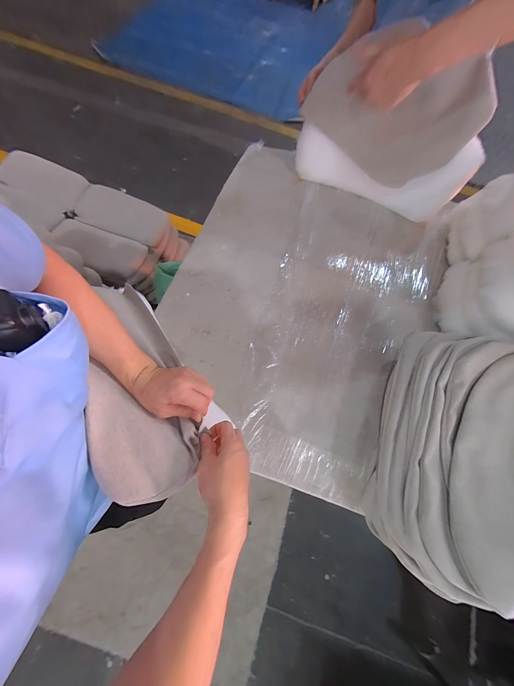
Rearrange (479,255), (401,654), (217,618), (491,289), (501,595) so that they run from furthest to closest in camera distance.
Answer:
(401,654), (479,255), (491,289), (501,595), (217,618)

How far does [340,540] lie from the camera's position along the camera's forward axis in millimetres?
1075

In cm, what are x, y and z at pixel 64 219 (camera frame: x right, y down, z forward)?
(-93.8, -59.9, 105.3)

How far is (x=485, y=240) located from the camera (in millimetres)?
542

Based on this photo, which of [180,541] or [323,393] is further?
[180,541]

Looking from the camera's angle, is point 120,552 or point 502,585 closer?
point 502,585

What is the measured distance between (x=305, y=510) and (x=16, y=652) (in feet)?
4.01

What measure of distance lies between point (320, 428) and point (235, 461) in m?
0.27

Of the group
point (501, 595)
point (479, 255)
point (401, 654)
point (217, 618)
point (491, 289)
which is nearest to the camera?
point (217, 618)

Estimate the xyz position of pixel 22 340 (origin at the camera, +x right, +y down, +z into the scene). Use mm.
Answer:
(-210, -2, 194)

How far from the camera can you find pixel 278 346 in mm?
572

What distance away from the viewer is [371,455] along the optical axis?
50.3 centimetres

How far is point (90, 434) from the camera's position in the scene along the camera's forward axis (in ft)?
0.95

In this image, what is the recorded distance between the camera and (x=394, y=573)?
40.62 inches

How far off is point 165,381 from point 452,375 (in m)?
0.55

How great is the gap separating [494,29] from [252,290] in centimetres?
58.4

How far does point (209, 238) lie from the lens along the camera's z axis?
25.41 inches

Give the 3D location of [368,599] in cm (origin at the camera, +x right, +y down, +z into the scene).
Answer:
(51.8, 118.9, 100.5)

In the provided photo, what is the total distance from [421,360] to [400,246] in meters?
0.41

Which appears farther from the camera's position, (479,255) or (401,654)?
(401,654)

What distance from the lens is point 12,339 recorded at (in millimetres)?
189

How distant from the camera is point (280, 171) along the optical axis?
0.73 m

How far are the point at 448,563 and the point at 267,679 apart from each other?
1.25 m
